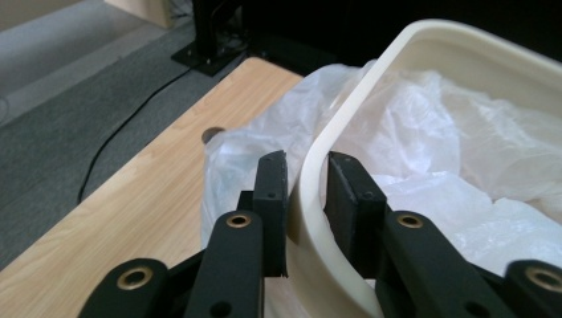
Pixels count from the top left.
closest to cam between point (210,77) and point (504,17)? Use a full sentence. In the comparison between point (210,77) and point (504,17), the closer to the camera is point (504,17).
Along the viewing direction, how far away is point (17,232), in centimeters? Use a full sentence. The estimated depth of point (17,232) from the camera is 102cm.
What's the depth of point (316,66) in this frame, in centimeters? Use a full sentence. The photo places point (316,66) at a depth of 149cm.
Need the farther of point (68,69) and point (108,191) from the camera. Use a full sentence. Between point (68,69) and point (108,191), the one lying at greater depth is point (68,69).
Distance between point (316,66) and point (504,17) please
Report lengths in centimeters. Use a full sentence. The estimated distance from point (504,17) to point (316,66) is 78cm.
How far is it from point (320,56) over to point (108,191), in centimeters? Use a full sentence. The Euclidean distance from point (320,56) to point (108,191) measures 124cm.
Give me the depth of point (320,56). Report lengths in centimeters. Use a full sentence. From where the picture was taken, point (320,56) is about 144cm away.
